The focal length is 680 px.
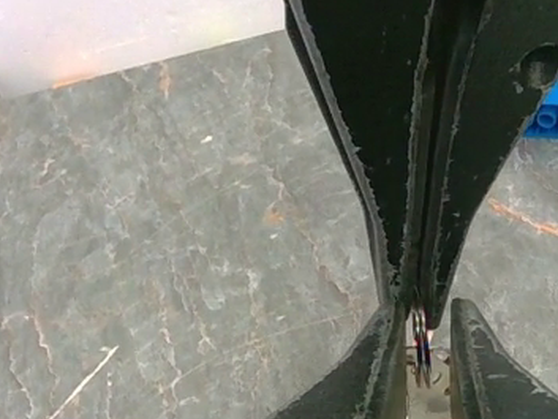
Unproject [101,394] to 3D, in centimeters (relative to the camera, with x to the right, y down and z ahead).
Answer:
(-10.4, 11.3, 44.8)

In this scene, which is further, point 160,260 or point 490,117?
point 160,260

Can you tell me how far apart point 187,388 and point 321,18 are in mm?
367

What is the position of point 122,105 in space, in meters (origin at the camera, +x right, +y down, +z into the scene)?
(-0.139, -0.097, 0.686)

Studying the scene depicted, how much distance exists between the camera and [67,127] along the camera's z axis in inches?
27.13

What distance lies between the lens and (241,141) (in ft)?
1.92

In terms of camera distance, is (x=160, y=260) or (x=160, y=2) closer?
(x=160, y=260)

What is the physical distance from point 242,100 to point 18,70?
0.982 feet

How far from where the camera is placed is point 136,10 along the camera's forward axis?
740 mm

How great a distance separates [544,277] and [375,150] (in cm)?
31.1

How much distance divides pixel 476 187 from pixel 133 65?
70.7 cm

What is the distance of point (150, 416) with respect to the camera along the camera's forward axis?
0.42 meters

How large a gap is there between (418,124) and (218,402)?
0.33 meters

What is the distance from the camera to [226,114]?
24.35 inches

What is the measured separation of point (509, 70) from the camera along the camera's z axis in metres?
0.10

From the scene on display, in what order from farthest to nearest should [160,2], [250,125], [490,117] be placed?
[160,2]
[250,125]
[490,117]

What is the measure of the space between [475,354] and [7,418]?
420mm

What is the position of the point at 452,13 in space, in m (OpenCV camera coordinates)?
(0.024, -0.027, 0.092)

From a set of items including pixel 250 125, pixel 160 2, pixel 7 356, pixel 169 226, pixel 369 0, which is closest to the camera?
pixel 369 0

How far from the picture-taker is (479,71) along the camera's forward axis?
9.8 centimetres

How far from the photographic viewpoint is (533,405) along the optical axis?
84mm

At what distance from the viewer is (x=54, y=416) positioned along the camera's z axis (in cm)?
44.9

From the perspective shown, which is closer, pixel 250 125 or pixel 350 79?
pixel 350 79
